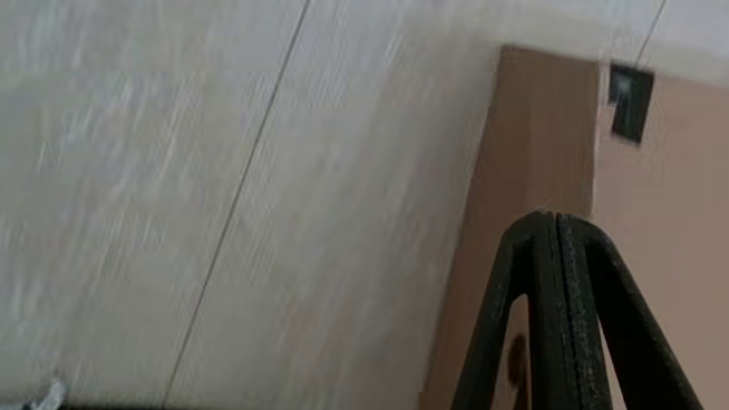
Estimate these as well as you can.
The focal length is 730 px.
Estimate the camera's range to the surface at (x=445, y=303). In meters, please. Answer: Roughly 0.467 m
For this image, determine the depth of the surface at (x=437, y=77). In meters, please. Answer: Roughly 0.439 m
Checking: how far is the surface at (x=445, y=303) from the surface at (x=437, y=77)? In meters, please. Answer: Roughly 0.143 m
camera to the surface at (x=388, y=81) distance pls
In meters, please. Answer: Roughly 0.434 m
